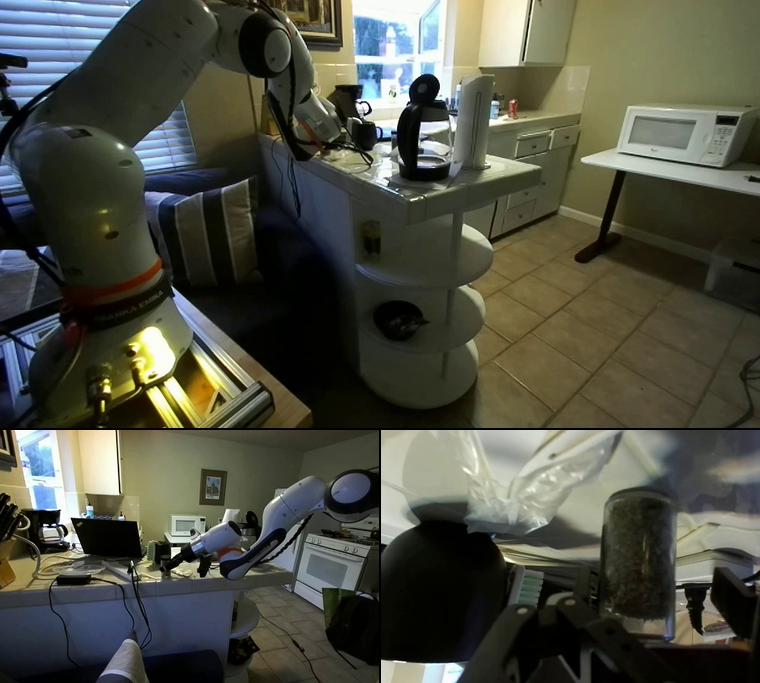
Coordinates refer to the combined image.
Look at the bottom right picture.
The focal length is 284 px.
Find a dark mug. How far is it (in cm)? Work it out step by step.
Position in the image: (438, 591)
Edge pixels: (431, 663), (444, 521)
Apparent span = √((444 - 431)² + (663 - 521)²) = 143 px
Real span ≈ 10.4 cm
Depth = focal length × real span / apparent span = 284 × 10.4 / 143 = 20.7 cm
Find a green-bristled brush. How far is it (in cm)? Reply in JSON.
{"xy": [529, 585], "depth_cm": 28.5}
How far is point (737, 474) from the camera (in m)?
0.124
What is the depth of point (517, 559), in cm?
35.2
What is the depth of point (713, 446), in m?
0.107
